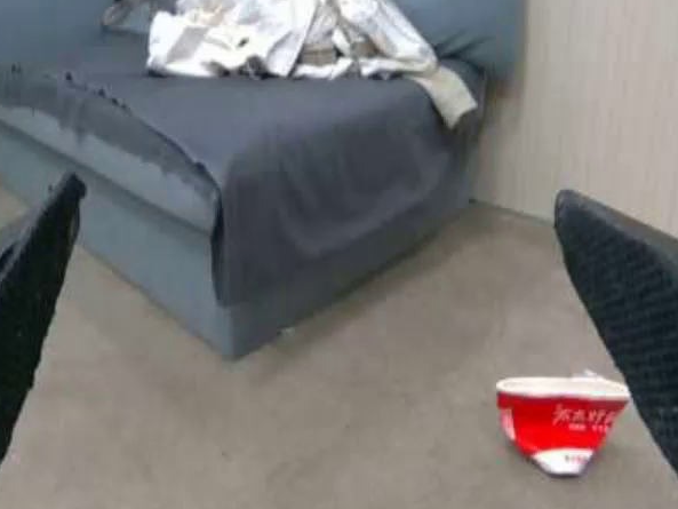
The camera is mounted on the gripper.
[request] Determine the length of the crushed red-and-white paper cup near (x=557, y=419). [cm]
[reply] Estimated 12.5 centimeters.
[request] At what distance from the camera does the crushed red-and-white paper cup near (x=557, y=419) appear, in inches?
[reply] The camera is 26.2 inches from the crushed red-and-white paper cup near (x=557, y=419).
